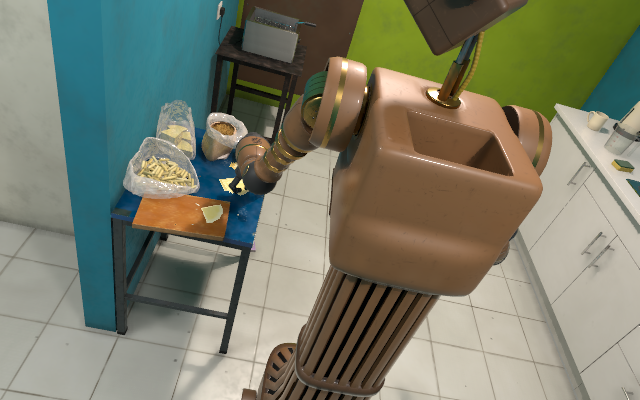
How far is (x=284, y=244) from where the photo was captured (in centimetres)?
266.5

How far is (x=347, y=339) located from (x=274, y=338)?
1.10 m

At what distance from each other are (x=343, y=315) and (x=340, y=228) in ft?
0.97

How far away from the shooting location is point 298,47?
3.06 metres

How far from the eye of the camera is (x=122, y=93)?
1.40 m

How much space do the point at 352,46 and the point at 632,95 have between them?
200.2cm

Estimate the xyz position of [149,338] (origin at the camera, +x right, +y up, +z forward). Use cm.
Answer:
(-75.5, -61.3, 202.2)

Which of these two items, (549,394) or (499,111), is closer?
(499,111)

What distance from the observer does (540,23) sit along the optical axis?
330.1 centimetres

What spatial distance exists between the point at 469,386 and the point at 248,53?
222.9cm

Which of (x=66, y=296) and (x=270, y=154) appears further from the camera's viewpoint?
(x=66, y=296)

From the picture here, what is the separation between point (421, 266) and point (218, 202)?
970 millimetres

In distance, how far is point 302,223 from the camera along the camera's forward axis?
2840mm

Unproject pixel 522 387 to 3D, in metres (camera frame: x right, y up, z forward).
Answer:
(1.037, -0.960, 2.338)

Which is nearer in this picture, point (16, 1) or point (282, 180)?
point (16, 1)

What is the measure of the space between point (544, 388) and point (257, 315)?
1.53m

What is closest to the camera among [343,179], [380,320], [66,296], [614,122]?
[343,179]

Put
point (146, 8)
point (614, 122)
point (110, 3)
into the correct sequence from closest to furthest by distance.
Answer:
point (110, 3), point (146, 8), point (614, 122)

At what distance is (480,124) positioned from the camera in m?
0.94

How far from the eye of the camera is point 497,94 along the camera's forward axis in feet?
12.02

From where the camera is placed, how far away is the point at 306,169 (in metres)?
3.28

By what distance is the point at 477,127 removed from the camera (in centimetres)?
92.4

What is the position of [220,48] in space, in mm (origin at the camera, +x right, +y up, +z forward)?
(-597, 909, 2740)
